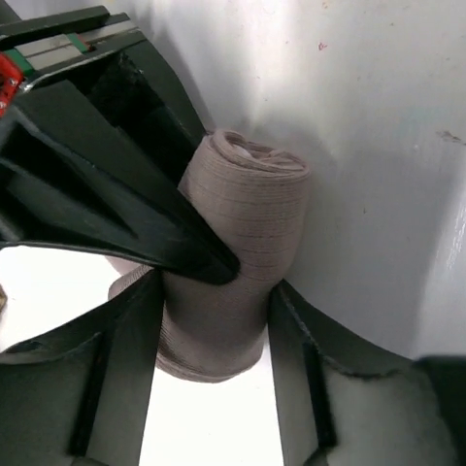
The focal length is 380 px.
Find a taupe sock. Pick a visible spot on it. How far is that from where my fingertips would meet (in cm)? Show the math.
Where the fingertips would meet: at (216, 280), depth ≈ 14.9 cm
Taupe sock: at (248, 223), depth ≈ 12.1 cm
Ahead = object depth - fingertip depth = 12.1 - 14.9 = -2.8 cm
Right of the fingertips ≈ 1.1 cm
Down from the fingertips ≈ -2.1 cm
Distance = sqrt(ahead^2 + right^2 + down^2) = sqrt((-2.8)^2 + 1.1^2 + (-2.1)^2) = 3.7 cm
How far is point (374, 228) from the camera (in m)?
0.127
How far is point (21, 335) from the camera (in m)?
0.287
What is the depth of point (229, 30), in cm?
14.0
